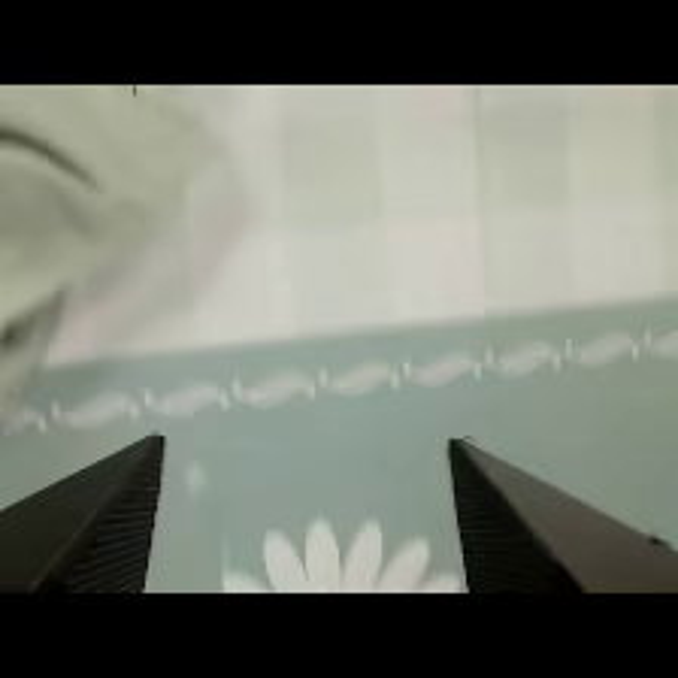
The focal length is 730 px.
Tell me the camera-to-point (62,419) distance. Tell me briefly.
I'd estimate 28.0 centimetres.
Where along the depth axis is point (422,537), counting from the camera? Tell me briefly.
Point (422,537) sits about 30.0 centimetres away.
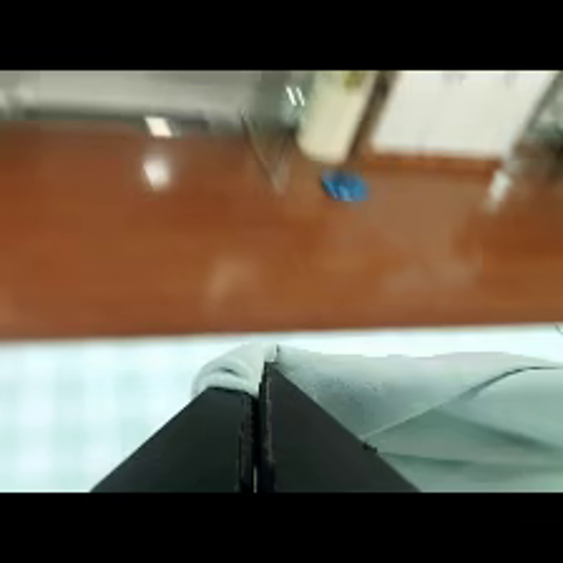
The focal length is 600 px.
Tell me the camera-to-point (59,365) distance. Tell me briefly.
I'd estimate 77.6 centimetres.
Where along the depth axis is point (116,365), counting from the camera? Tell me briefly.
Point (116,365) sits about 79.5 centimetres away.
